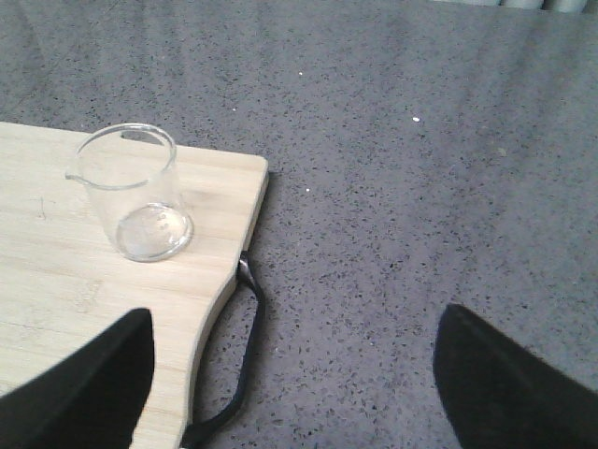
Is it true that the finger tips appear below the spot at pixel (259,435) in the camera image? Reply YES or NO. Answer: NO.
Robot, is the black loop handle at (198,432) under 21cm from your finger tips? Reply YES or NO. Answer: YES.
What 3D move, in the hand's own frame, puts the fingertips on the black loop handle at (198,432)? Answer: Left 4.4cm, down 8.6cm and forward 5.4cm.
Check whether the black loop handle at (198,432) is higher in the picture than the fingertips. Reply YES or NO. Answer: NO.
